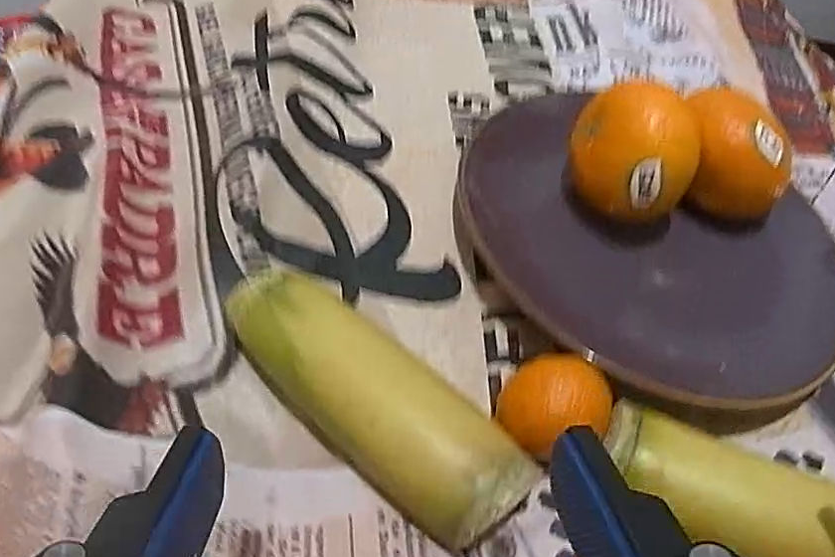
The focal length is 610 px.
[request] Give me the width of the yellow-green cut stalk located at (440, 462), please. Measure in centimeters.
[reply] It's about 3.9 centimeters across.
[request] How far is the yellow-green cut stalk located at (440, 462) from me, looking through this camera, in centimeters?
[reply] The depth is 16.5 centimeters.
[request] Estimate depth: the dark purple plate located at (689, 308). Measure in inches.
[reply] Around 9.1 inches.
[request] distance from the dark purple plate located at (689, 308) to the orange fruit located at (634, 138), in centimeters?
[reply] Straight line: 7.3 centimeters.
